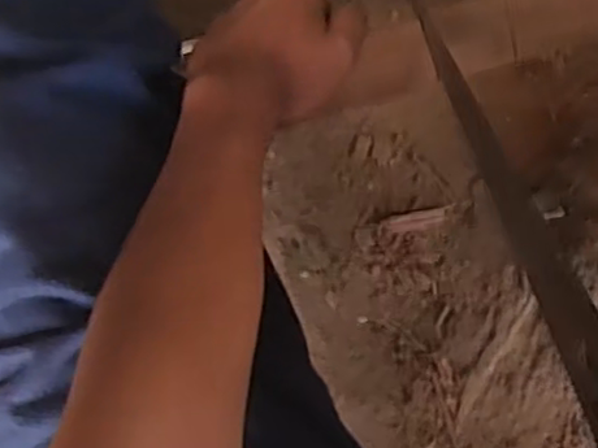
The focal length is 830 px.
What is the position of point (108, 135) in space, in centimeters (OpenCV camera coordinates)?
(-9.2, -4.3, 41.1)

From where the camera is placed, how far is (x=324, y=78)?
46.3 cm

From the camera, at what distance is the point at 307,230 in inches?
25.19

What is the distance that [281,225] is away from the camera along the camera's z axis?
0.639 metres

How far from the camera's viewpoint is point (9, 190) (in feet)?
1.207

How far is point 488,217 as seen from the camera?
0.637 meters

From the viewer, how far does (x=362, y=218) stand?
2.106 feet

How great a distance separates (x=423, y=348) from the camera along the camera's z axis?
2.060 feet

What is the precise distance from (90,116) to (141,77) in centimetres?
4.0

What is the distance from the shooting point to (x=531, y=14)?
0.485 m

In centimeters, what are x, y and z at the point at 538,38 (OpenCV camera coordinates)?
(14.5, -11.1, 48.9)

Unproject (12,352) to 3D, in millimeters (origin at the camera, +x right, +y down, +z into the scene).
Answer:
(-121, 55, 360)

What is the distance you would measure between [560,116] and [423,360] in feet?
0.723

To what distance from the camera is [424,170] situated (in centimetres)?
64.3
